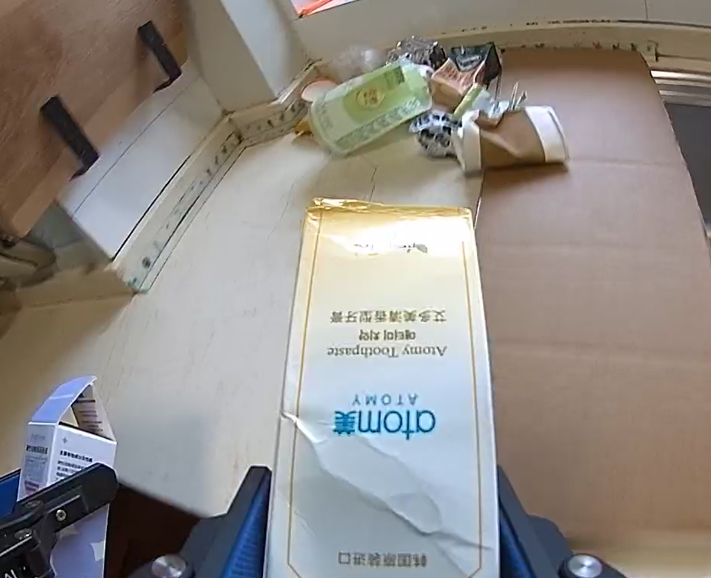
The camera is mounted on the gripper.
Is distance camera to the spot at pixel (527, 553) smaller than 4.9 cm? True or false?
False.
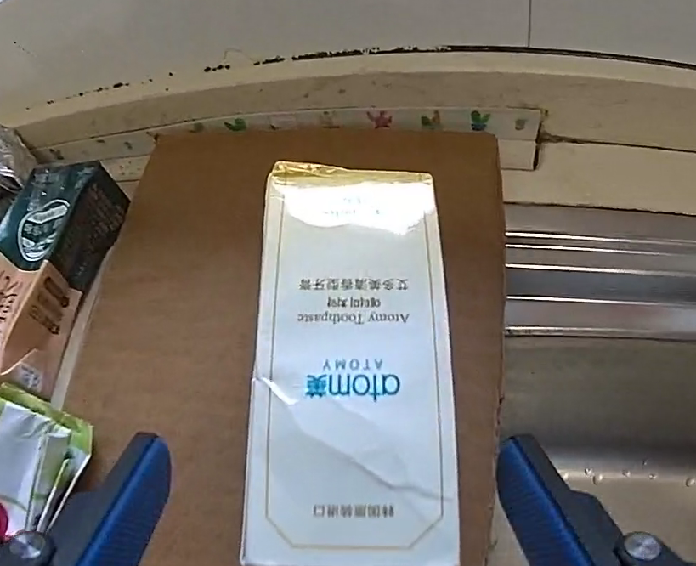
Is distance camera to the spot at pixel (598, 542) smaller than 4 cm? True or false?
False.
